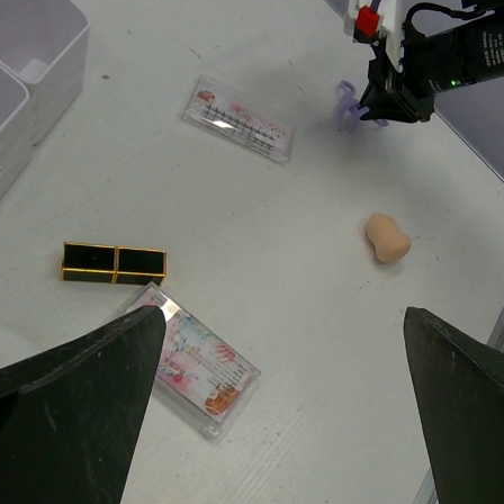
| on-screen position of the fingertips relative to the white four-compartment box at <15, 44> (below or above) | below |
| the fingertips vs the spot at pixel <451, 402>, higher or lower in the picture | higher |
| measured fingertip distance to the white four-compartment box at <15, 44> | 0.358 meters |
